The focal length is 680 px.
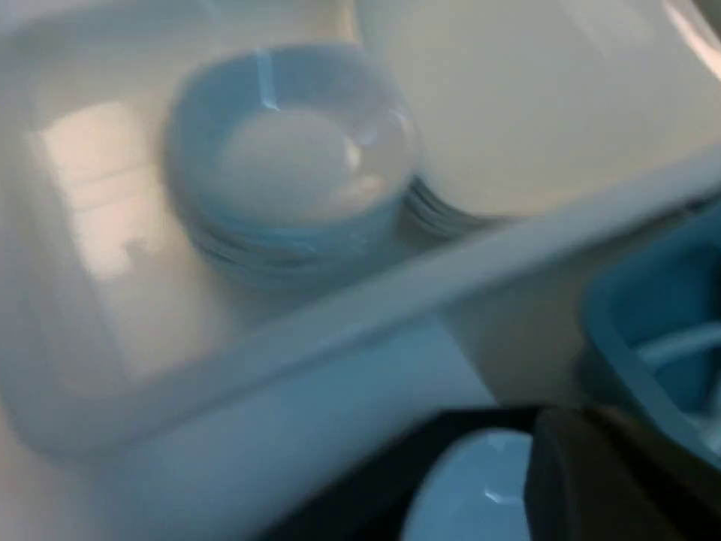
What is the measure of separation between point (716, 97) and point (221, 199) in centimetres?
31.0

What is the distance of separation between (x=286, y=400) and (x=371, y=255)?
0.10m

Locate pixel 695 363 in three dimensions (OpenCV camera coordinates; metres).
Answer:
(0.202, 0.056, 0.422)

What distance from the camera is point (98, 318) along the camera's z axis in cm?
39.5

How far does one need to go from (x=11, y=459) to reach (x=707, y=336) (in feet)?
1.33

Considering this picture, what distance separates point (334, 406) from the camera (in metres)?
0.39

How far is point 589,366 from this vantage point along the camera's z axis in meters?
0.39

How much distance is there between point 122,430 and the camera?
0.23 metres

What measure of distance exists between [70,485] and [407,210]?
0.803ft

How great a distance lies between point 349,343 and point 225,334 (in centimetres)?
15.1

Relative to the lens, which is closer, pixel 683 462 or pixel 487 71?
pixel 683 462

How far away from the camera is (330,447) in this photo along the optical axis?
376 millimetres

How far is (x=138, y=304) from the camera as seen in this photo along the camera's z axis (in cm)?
40.0

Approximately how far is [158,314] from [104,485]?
3.91 inches

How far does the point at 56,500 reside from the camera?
0.35 m

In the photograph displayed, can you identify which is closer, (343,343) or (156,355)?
(343,343)

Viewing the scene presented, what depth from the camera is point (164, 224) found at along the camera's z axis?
425 mm

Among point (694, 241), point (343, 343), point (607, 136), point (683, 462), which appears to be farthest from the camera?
point (607, 136)

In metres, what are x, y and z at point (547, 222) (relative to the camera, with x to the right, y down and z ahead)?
(0.077, -0.020, 0.288)

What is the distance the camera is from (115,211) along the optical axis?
42.5 cm

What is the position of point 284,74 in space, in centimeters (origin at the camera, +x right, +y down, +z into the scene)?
(-4.2, -10.8, 37.5)

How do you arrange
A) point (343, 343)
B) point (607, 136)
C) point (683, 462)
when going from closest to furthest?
point (683, 462) → point (343, 343) → point (607, 136)
